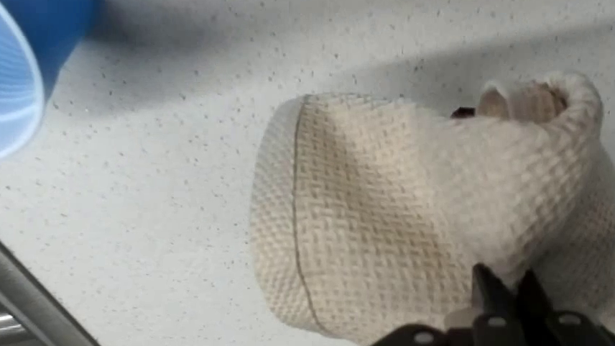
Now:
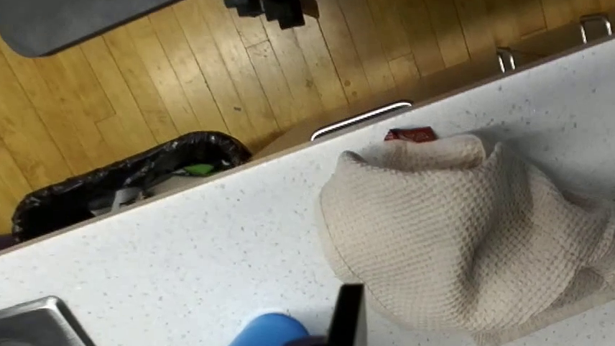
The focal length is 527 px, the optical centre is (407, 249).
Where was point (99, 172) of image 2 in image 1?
out of view
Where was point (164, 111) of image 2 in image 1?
out of view
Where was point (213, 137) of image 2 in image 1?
out of view
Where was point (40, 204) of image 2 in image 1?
out of view
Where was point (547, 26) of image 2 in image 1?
out of view
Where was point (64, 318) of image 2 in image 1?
out of view
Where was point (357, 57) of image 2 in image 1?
out of view
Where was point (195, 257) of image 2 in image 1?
out of view
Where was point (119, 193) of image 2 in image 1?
out of view
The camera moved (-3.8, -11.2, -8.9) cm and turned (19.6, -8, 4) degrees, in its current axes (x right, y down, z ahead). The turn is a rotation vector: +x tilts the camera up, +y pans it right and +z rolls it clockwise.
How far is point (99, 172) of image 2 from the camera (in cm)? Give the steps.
In image 1: out of view, so can't triangulate
Depth by eye: about 79.8 cm
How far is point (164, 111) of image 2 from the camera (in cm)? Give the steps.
In image 1: out of view, so can't triangulate
Depth by eye: about 124.4 cm
